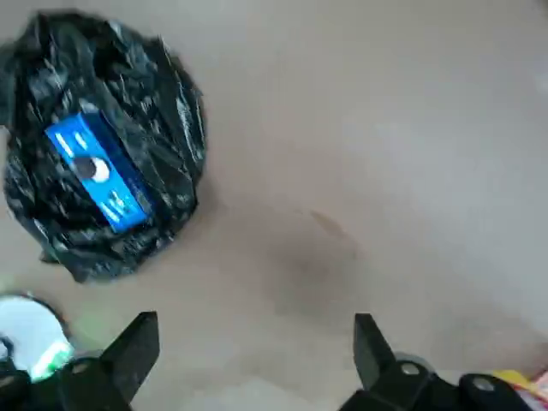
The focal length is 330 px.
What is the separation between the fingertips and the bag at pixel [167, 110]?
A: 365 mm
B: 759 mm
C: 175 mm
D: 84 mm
A
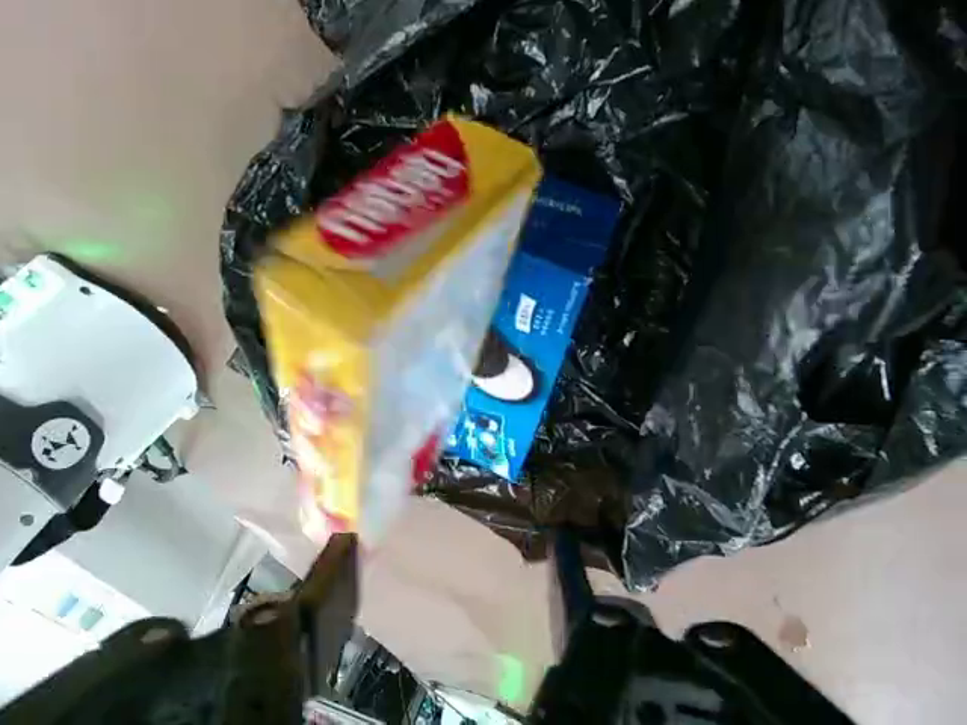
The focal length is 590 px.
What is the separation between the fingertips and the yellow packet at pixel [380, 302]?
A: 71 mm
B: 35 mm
A
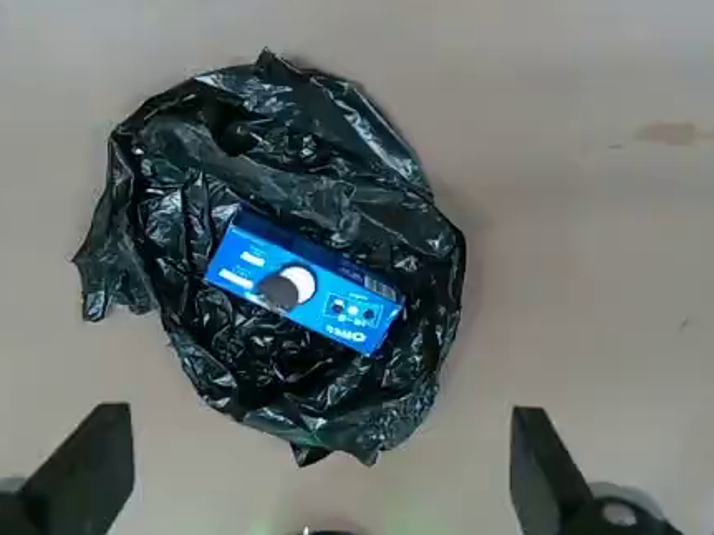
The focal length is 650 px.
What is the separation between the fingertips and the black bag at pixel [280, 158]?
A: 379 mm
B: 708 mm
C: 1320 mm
A
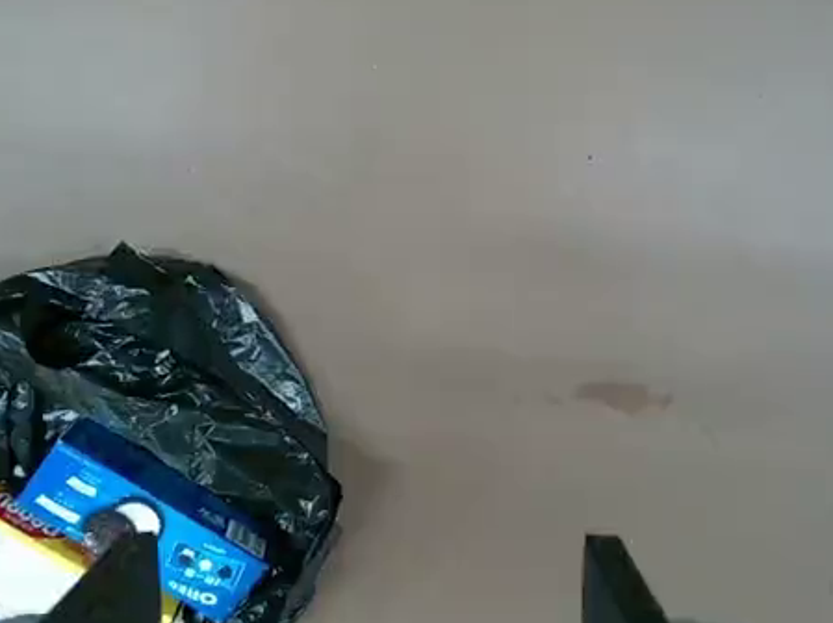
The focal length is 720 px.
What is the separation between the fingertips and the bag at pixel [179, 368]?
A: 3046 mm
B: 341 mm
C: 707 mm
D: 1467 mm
B
